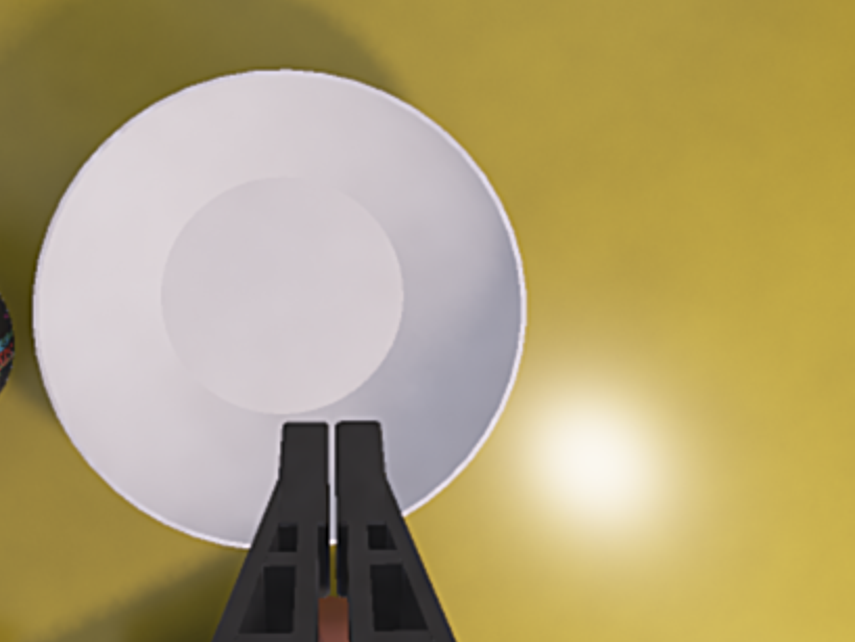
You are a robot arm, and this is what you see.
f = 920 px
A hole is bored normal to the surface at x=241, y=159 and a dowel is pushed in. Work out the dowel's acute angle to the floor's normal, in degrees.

41°

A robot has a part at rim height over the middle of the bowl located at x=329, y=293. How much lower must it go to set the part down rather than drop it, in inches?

1.6 inches

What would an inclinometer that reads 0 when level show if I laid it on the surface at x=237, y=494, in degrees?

50°

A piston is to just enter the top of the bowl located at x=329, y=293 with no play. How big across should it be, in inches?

6.4 inches

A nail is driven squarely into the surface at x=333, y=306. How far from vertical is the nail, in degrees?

0°

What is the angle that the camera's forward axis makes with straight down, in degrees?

16°

